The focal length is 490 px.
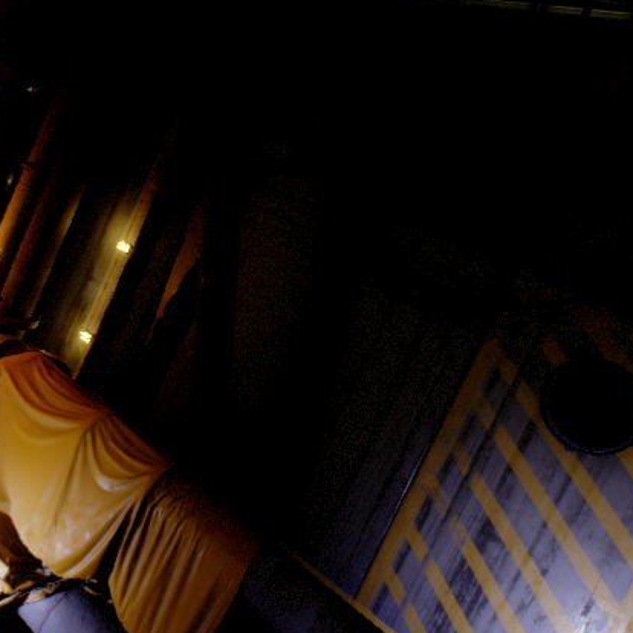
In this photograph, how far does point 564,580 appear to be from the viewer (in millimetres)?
4293

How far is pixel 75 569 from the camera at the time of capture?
16.4 feet

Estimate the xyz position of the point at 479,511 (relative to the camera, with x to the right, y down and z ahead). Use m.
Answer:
(1.53, 1.82, 4.63)

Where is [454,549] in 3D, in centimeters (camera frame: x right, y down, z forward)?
(132, 220, 469)

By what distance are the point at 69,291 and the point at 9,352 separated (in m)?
1.59

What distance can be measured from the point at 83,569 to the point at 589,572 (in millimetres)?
4683

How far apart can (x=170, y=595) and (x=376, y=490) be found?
214 cm

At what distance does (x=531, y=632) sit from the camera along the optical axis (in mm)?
4374

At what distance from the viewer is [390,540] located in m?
4.95

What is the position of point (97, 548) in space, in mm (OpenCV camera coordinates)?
(-2128, 2248, 4887)

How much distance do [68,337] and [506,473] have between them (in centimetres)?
602

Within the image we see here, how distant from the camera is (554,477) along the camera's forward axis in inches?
173

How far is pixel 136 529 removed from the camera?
4.72m

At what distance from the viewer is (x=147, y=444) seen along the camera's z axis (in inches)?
198

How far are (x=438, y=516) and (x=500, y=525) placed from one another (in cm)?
57

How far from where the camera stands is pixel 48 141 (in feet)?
17.5

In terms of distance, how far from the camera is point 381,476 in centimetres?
504
